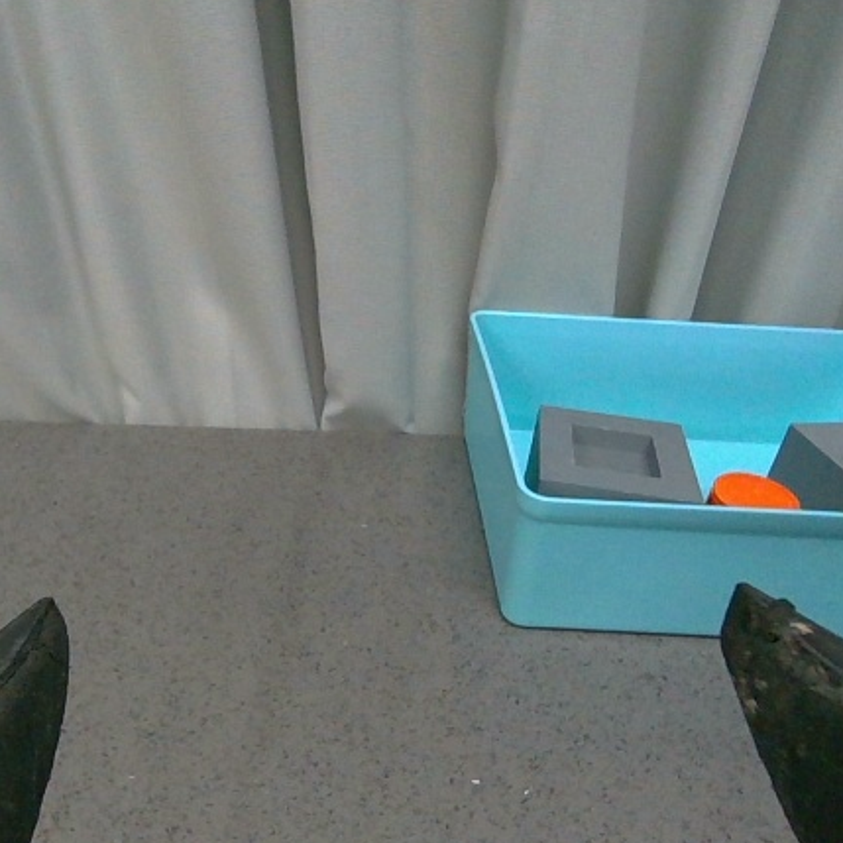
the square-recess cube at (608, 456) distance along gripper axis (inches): 13.6
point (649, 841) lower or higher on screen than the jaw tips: lower
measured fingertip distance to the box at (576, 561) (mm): 354
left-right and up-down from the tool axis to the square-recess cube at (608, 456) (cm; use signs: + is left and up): -17.4, -16.7
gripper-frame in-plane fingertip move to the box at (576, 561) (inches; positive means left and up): -5.3, -7.4
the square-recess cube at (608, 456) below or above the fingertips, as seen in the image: above
